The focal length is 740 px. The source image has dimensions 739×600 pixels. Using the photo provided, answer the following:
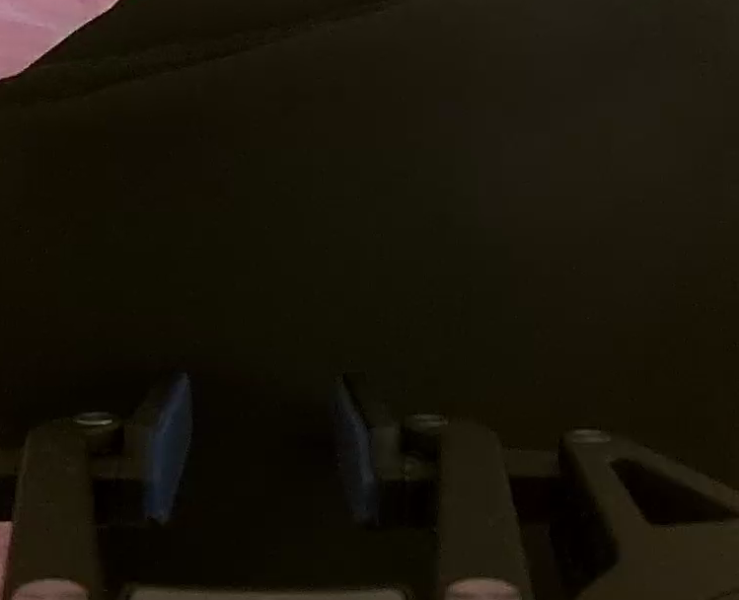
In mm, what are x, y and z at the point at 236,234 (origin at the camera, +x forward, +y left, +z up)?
(170, 31, 15)

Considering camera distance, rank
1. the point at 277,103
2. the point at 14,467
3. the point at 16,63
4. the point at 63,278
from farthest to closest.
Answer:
the point at 16,63 > the point at 277,103 > the point at 63,278 > the point at 14,467

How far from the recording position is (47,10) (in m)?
0.243

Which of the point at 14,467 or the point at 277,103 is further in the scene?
the point at 277,103

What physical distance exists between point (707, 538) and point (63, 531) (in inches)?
2.69

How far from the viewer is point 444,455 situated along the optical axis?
9.5 cm

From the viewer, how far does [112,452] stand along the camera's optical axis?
0.099 m

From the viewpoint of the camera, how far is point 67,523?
73mm

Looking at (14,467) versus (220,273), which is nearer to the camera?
(14,467)

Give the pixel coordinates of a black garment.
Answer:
[381, 193]

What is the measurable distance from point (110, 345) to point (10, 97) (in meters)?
0.073

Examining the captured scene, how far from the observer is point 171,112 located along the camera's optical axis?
0.566ft

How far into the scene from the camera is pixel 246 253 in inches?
6.67

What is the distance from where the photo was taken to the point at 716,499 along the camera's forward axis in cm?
7.9

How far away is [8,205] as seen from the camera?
0.511ft

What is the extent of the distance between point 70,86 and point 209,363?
3.18 inches

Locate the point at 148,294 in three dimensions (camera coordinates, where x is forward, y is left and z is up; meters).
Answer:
(0.159, 0.048, 0.001)
